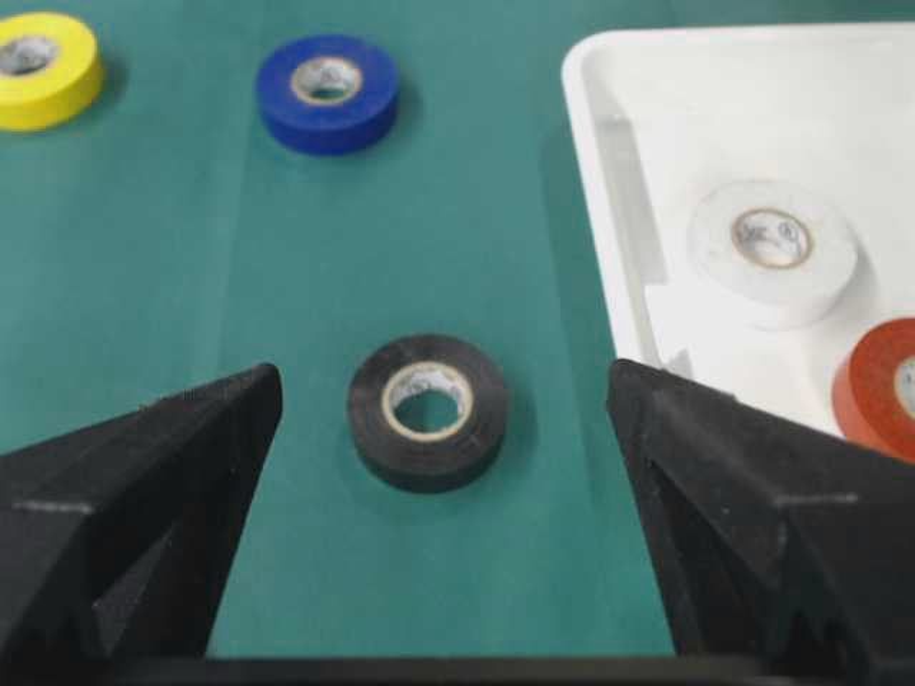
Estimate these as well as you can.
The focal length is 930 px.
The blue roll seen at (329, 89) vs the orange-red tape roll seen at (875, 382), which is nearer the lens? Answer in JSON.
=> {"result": "orange-red tape roll"}
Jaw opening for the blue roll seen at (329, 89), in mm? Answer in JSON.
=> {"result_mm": 72}
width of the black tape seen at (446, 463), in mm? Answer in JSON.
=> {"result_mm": 65}
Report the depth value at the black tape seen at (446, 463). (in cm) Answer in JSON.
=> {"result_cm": 37}
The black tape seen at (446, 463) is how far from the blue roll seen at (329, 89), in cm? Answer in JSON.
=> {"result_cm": 25}
